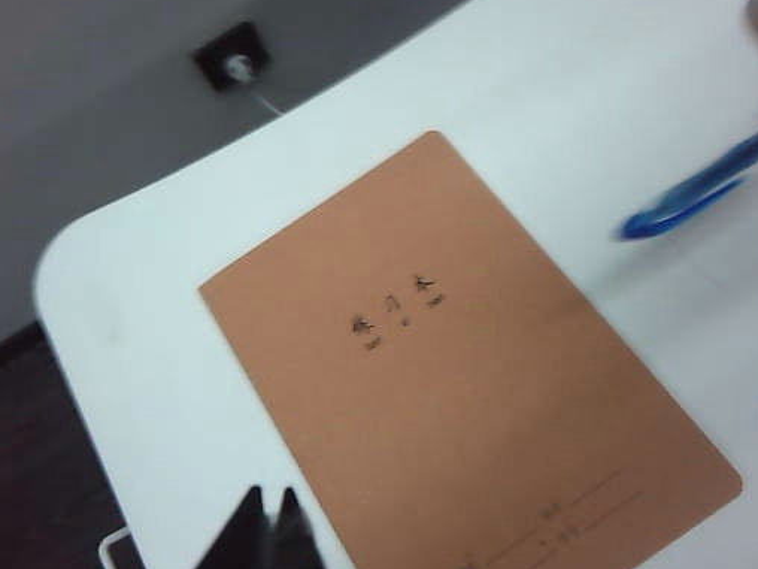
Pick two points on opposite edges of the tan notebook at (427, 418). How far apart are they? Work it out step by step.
Actual size: about 17.8 cm
Edge pixels: (317, 495), (591, 306)
Apparent size = sqrt((591 - 317)^2 + (495 - 306)^2) = 333 px
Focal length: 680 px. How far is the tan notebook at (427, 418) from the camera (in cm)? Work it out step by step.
Depth = focal length * actual size / apparent size = 680 * 17.8 / 333 = 36.3 cm
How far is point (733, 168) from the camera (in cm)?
27.7
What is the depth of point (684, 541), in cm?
31.8
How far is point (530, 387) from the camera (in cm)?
35.6
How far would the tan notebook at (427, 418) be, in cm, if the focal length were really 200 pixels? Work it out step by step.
Depth = focal length * actual size / apparent size = 200 * 17.8 / 333 = 10.7 cm
